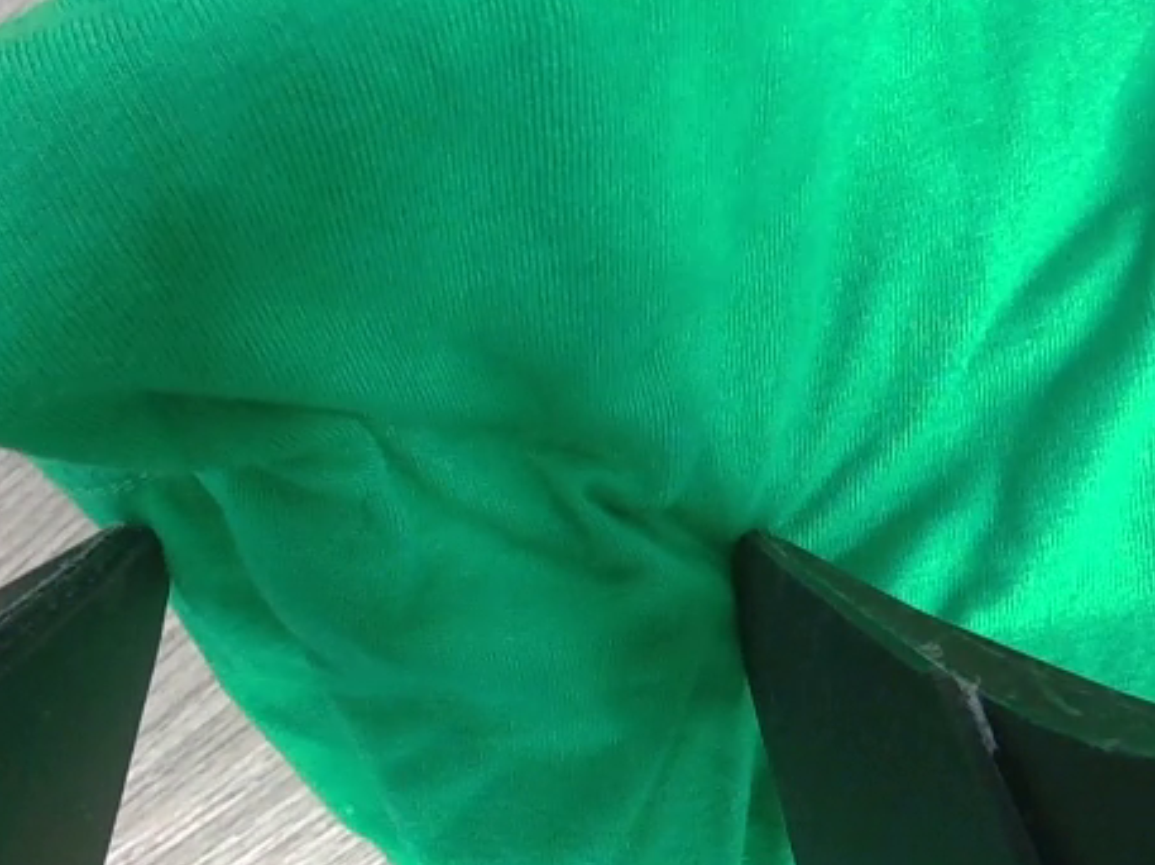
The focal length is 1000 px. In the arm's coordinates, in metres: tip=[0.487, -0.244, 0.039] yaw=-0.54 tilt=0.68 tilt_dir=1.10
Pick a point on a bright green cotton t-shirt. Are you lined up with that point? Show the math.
Bright green cotton t-shirt: at (476, 223)
Going straight down, the gripper lands at: (447, 554)
Gap right in the image ≈ 0.005 m
Gap up in the image ≈ 0.048 m
Image right, in the arm's axes = (cos(yaw), sin(yaw)) = (cos(-0.54), sin(-0.54)) = (0.858, -0.514)
Image up, in the arm's axes = (-sin(yaw), cos(yaw)) = (0.514, 0.858)
Move = gap right × image right + gap up × image up = 0.005 × (0.858, -0.514) + 0.048 × (0.514, 0.858) = (0.029, 0.039) m
Goal = tip + move = (0.487, -0.244) + (0.029, 0.039) = (0.516, -0.205) m
Length of the move = √(0.029² + 0.039²) = 0.049 m
Lined up (within 0.02 m)? 0.049 ≥ 0.02, so no
